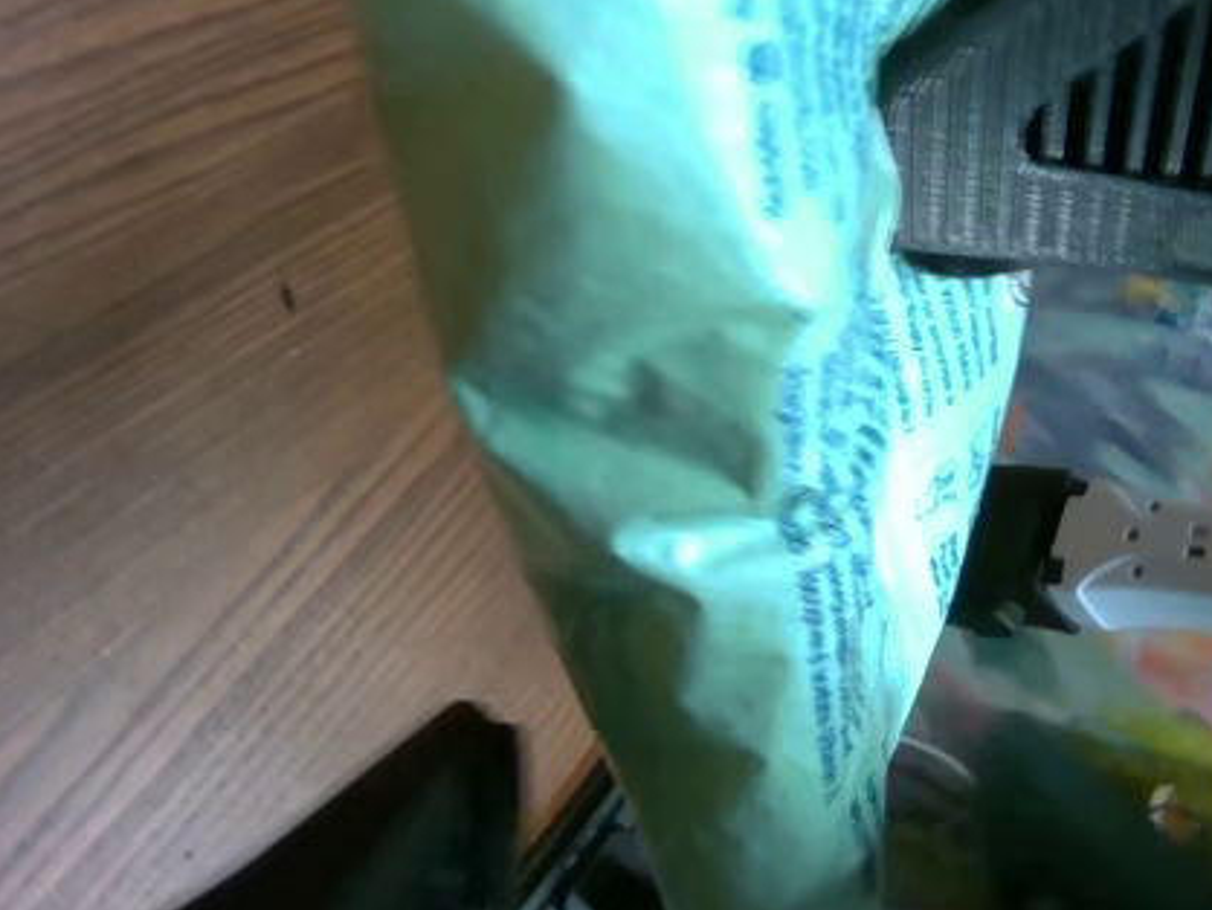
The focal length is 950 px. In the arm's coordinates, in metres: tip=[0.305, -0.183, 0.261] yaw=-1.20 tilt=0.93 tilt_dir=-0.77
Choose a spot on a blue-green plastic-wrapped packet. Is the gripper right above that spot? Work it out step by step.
Blue-green plastic-wrapped packet: at (732, 383)
Where the gripper would land: (730, 752)
Error right in the picture ≈ -0.027 m
Error up in the picture ≈ 0.040 m
Picture right, in the arm's axes = (cos(yaw), sin(yaw)) = (cos(-1.20), sin(-1.20)) = (0.362, -0.932)
Picture up, in the arm's axes = (-sin(yaw), cos(yaw)) = (0.932, 0.362)
Move = error right * picture right + error up * picture up = -0.027 * (0.362, -0.932) + 0.040 * (0.932, 0.362) = (0.028, 0.040) m
Target = tip + move = (0.305, -0.183) + (0.028, 0.040) = (0.333, -0.143) m
Length of the move = sqrt(0.028^2 + 0.040^2) = 0.049 m
Lined up (within 0.02 m)? 0.049 >= 0.02, so no
